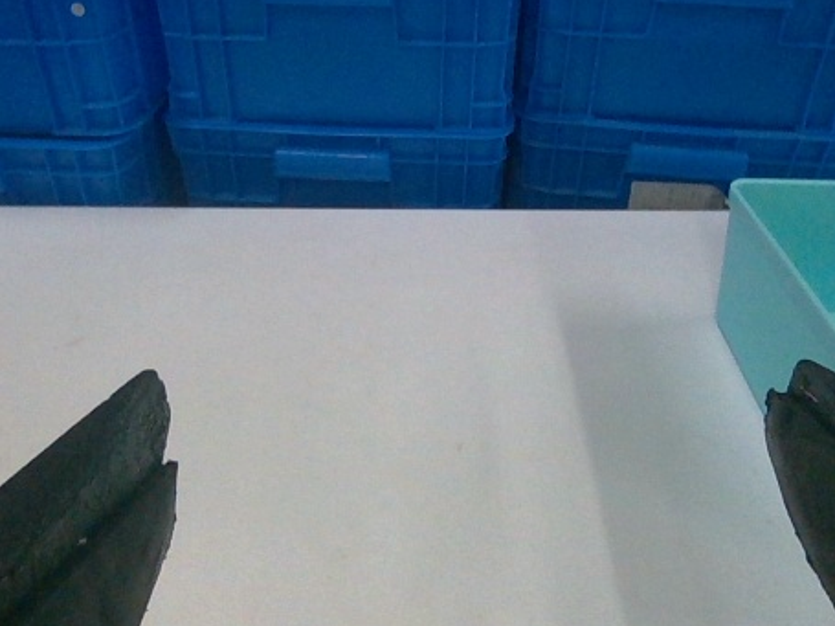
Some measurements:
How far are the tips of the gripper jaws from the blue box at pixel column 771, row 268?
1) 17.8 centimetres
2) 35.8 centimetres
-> 2
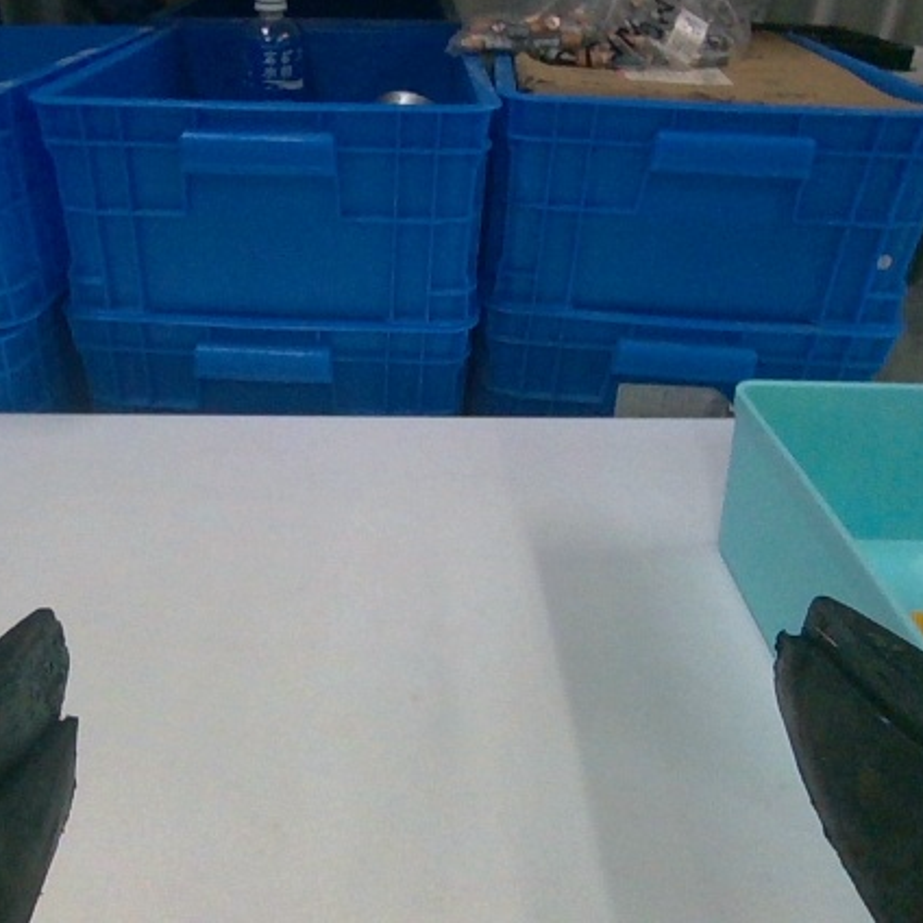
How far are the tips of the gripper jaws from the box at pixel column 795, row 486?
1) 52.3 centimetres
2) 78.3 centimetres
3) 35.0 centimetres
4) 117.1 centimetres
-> 3
